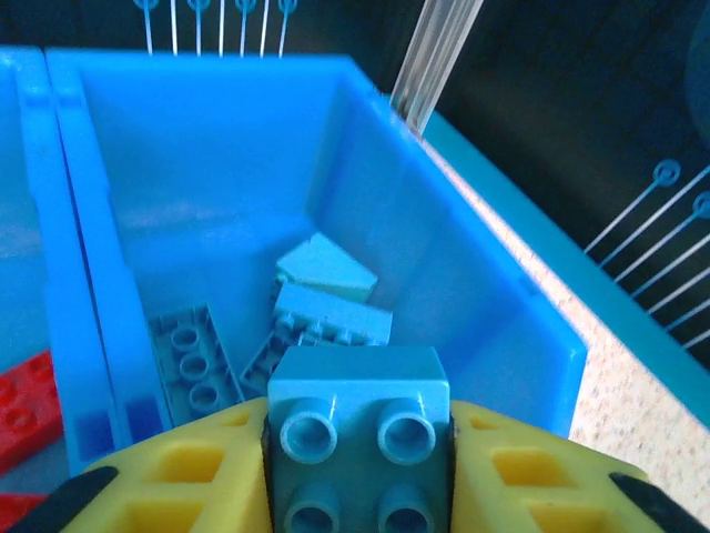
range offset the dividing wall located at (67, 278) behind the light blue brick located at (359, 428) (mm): 47
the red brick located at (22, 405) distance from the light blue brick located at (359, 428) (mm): 173
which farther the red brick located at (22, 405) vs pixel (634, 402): pixel (634, 402)
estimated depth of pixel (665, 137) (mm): 328
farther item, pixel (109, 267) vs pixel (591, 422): pixel (591, 422)
